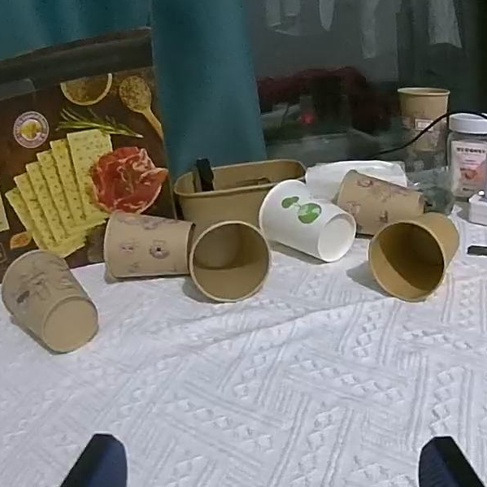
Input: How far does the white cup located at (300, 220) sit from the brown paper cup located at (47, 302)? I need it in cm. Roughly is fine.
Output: 25 centimeters
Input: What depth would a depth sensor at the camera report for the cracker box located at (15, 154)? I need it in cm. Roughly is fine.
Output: 48 centimeters
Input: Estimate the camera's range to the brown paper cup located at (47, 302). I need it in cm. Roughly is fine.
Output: 38 centimeters
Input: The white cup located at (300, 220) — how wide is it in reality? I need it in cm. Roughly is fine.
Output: 6 centimeters
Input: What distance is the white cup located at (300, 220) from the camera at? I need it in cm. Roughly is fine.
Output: 49 centimeters
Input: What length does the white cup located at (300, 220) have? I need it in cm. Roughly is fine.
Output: 10 centimeters
